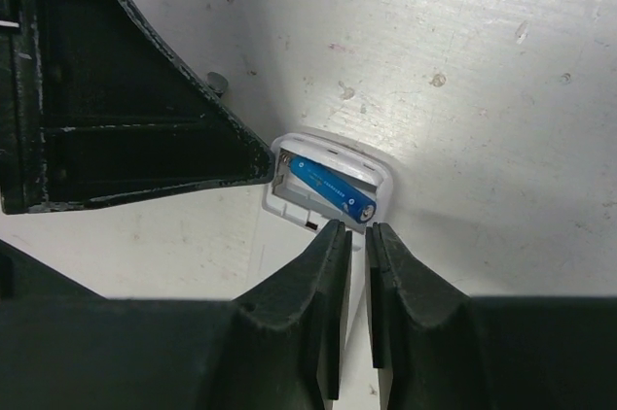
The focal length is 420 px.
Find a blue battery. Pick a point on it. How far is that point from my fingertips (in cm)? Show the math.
Where the fingertips would meet: pixel (357, 228), depth ≈ 14.9 cm
Blue battery: pixel (318, 177), depth ≈ 17.0 cm
Ahead = object depth − fingertip depth = 17.0 − 14.9 = 2.1 cm
Right of the fingertips ≈ -1.6 cm
Down from the fingertips ≈ -1.8 cm
Total distance = √(ahead² + right² + down²) = √(2.1² + (-1.6)² + (-1.8)²) = 3.2 cm
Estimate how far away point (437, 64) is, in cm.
15.6
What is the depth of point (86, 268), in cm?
27.1
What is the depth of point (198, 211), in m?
0.220
